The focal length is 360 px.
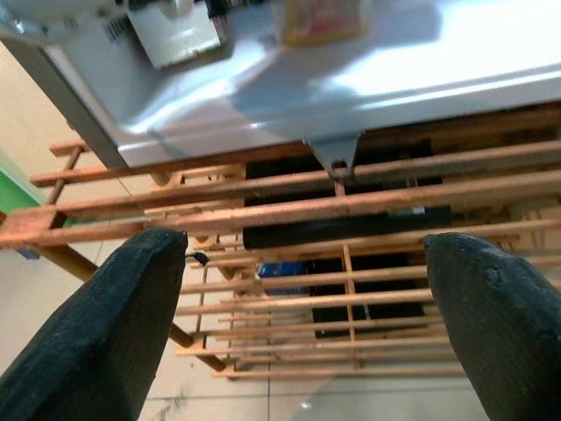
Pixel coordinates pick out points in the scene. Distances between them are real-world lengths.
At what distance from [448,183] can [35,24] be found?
0.276 metres

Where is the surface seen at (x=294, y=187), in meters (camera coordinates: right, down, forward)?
(0.011, -0.016, 0.284)

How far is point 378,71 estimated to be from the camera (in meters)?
0.266

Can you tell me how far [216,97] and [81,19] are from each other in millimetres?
134

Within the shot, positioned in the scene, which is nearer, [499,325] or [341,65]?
[499,325]

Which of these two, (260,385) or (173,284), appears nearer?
(173,284)

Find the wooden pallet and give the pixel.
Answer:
[351, 264]

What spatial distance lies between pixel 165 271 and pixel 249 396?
82.1 cm

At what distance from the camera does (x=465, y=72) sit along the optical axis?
24.7 cm

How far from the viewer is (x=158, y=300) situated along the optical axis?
79 millimetres

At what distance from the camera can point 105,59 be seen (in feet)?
0.893

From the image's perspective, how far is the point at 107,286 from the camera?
0.216 ft

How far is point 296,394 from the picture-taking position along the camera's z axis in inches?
30.64

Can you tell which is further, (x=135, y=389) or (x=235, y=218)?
(x=235, y=218)

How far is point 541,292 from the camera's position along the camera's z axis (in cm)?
6.4

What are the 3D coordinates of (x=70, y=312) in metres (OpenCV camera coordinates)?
(-0.036, 0.018, 0.060)

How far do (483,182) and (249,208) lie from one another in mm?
172

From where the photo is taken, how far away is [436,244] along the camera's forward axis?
0.312 ft
